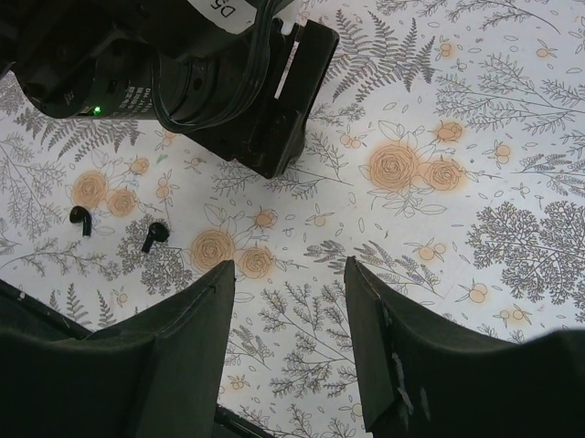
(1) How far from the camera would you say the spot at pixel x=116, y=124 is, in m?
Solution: about 0.37 metres
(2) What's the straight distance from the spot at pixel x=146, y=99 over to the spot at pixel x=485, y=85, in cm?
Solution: about 28 centimetres
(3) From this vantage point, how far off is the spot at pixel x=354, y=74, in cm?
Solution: about 33 centimetres
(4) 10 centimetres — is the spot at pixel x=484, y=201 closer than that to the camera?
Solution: no
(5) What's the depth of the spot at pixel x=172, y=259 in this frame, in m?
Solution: about 0.32 metres
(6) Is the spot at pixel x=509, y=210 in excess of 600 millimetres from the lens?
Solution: no
